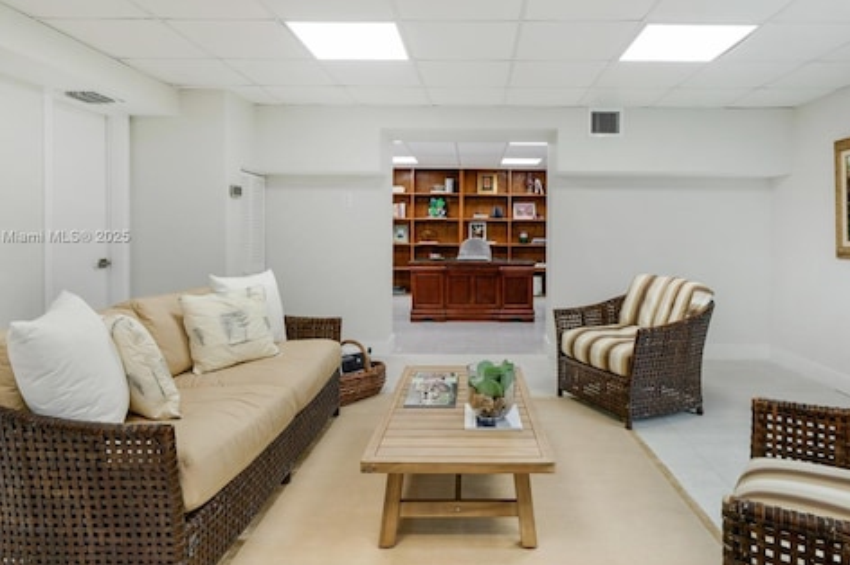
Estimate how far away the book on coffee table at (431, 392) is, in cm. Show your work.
Endpoints: (405, 391), (458, 391)
Real size ≈ 28.4 cm
Size in the image = 458 - 405 = 53 px
Focal length ≈ 540 px
Distance from the camera = focal length × real size / size in the image = 540 × 28.4 / 53 = 289.4 cm
